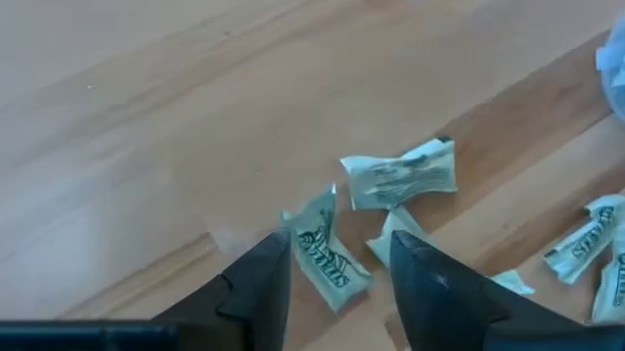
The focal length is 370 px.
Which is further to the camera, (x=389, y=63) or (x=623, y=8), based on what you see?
(x=623, y=8)

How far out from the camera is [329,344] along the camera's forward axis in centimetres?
16.9

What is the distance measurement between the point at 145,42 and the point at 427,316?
0.459ft

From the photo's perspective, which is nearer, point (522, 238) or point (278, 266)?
point (278, 266)

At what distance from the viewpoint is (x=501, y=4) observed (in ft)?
0.632

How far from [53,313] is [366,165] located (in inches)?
5.40

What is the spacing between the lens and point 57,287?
13.8cm

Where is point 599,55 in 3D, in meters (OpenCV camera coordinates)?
(0.162, -0.068, 0.209)

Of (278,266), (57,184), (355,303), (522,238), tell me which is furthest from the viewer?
(522,238)

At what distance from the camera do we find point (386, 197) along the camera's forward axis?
169 millimetres

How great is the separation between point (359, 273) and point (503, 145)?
10.2cm

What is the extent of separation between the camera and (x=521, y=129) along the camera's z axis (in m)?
0.197

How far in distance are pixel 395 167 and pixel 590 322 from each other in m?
0.158

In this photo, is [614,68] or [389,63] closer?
[389,63]

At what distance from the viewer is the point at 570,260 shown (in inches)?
7.81

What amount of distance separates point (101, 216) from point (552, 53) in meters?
0.237

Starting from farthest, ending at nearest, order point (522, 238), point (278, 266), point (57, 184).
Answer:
point (522, 238) > point (57, 184) > point (278, 266)

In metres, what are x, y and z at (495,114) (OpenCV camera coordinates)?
(0.095, -0.031, 0.192)

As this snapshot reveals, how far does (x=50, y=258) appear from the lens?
0.138m

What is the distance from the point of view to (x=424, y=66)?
18.0 cm

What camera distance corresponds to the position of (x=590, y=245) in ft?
0.652

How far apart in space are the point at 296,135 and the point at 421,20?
0.084 meters

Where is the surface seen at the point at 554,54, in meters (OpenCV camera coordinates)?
(0.133, -0.066, 0.203)
